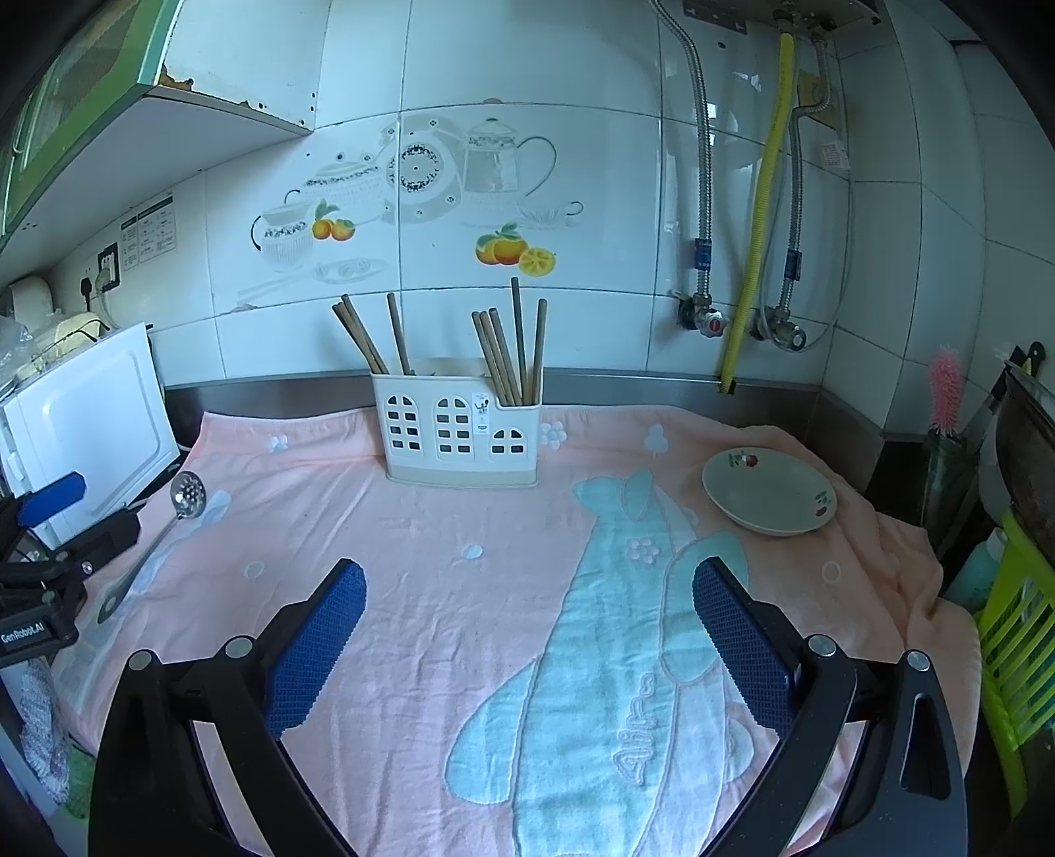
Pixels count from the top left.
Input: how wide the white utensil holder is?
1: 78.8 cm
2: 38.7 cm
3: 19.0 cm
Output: 3
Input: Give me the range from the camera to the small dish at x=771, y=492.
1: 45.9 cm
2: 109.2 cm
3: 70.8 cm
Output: 1
